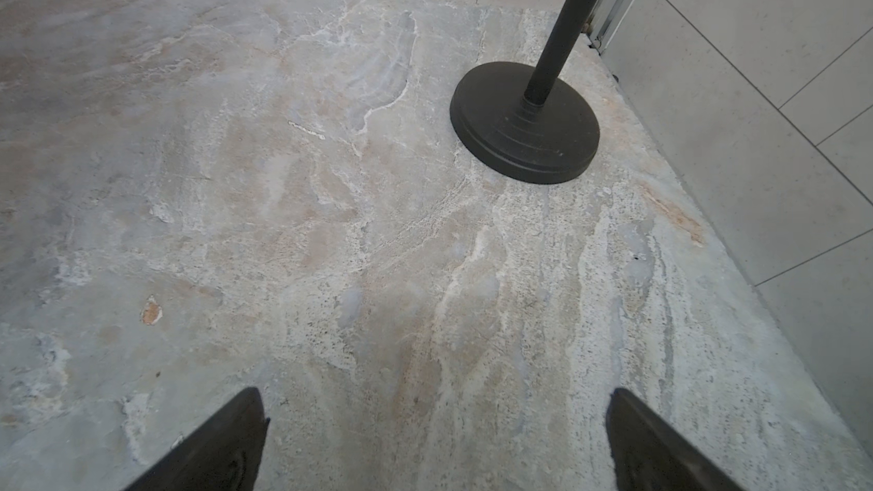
Q: sideways offset the microphone stand at x=526, y=128 vs gripper
In centimetres, please. Use a full sentence.
A: Relative to the jaws, the side-to-side position of the microphone stand at x=526, y=128 is 6.5 centimetres to the right.
Q: What's the depth to the microphone stand at x=526, y=128 (centimetres)? Use a full sentence.
A: The microphone stand at x=526, y=128 has a depth from the camera of 24.3 centimetres.
